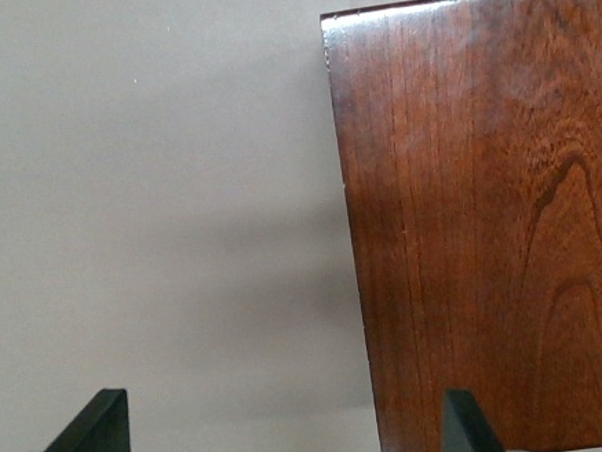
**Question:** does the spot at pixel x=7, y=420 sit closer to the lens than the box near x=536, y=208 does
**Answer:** No.

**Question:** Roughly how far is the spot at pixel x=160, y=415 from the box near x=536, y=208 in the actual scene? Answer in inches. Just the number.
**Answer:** 19.9

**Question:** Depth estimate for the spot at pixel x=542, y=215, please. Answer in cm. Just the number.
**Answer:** 36.1

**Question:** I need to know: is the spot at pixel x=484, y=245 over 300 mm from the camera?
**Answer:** Yes.

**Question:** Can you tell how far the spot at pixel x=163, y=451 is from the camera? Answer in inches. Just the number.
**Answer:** 26.4

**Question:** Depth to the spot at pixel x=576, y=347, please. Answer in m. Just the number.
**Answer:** 0.386

